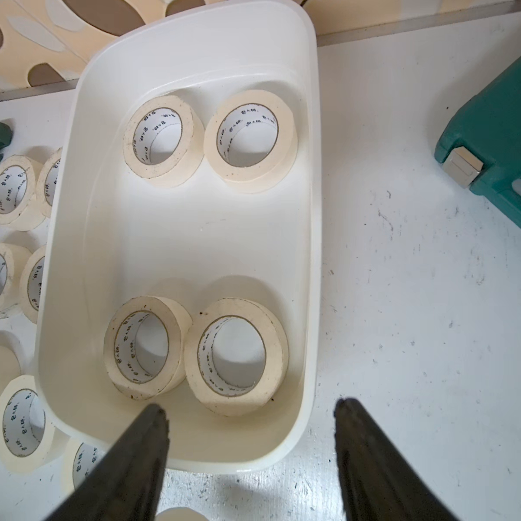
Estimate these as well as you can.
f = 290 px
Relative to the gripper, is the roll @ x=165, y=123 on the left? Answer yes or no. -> Yes
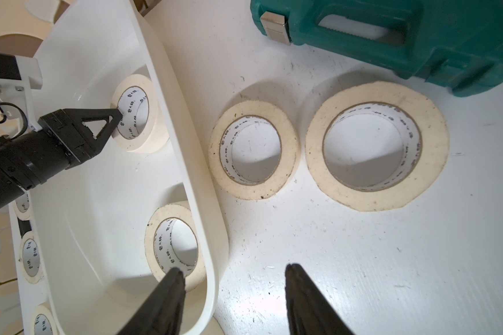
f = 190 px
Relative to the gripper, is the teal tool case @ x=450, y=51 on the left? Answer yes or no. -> No
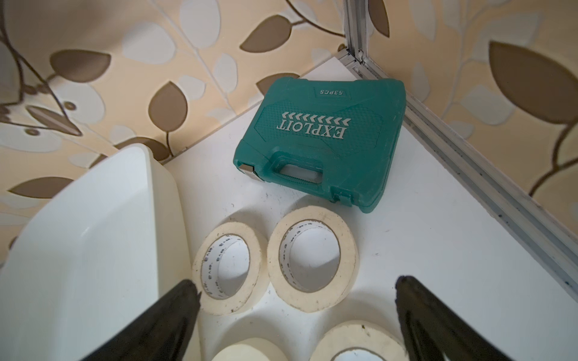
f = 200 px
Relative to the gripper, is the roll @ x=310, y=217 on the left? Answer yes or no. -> No
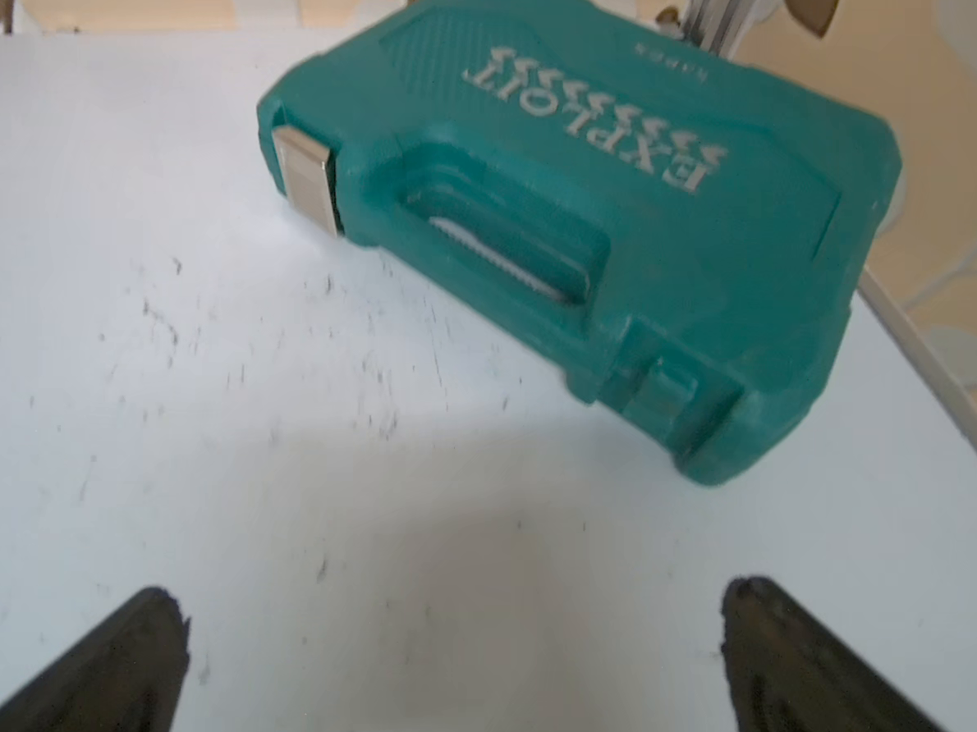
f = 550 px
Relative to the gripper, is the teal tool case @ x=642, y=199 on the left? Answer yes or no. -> No
